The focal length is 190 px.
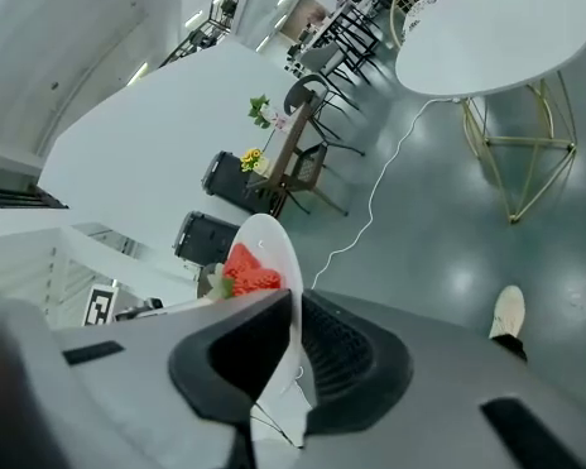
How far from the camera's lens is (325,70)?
5.761 feet

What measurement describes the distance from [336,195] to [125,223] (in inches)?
112.19

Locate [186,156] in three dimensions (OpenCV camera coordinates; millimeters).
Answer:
(-1553, -1077, 2396)

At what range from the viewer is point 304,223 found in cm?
186.6

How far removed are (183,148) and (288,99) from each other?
1665 millimetres

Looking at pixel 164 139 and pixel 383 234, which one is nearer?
pixel 383 234

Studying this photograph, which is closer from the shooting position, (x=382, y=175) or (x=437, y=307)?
(x=437, y=307)

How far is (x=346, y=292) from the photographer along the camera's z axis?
114.3 centimetres

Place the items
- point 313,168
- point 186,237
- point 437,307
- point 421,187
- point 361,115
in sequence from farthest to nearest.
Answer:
point 186,237 → point 361,115 → point 313,168 → point 421,187 → point 437,307

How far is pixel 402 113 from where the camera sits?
1.136m

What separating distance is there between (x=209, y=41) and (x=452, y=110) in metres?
6.259

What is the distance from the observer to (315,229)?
5.501ft

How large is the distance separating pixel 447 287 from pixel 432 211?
0.371 m

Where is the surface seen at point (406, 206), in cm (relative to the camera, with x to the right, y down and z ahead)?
(62.7, -13.8, 95.5)

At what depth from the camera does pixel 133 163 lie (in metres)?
2.155

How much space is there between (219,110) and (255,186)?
2145mm

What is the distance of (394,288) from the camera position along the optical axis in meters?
0.880

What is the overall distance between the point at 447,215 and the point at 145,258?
432.0cm

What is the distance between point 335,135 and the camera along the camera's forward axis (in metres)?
1.807

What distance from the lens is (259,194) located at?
94.97 inches

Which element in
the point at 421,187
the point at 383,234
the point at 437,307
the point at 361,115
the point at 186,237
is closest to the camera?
the point at 437,307

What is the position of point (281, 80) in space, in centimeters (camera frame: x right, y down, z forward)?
(-24.6, -280.8, 281.2)
